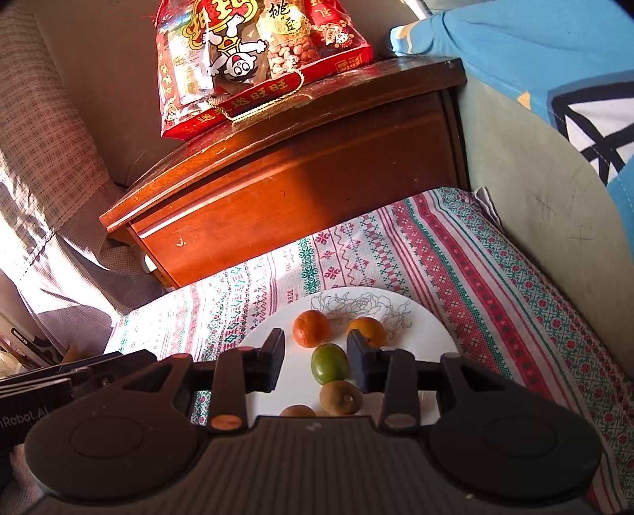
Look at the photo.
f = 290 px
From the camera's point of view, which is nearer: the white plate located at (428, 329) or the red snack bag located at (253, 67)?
Depth-wise, of the white plate located at (428, 329) and the red snack bag located at (253, 67), the nearer is the white plate.
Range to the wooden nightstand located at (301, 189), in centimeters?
In this image, the depth of the wooden nightstand located at (301, 189) is roughly 33.7 centimeters.
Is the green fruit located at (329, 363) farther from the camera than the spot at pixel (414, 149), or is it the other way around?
Of the pair the green fruit located at (329, 363) and the spot at pixel (414, 149), the one farther out is the spot at pixel (414, 149).
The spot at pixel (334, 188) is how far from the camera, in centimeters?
The distance between the lens and the spot at pixel (334, 188) is 33.8 centimeters.
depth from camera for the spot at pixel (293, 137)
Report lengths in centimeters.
The spot at pixel (293, 137) is at a depth of 29.4 centimeters.
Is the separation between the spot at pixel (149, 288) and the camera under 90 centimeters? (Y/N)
Y
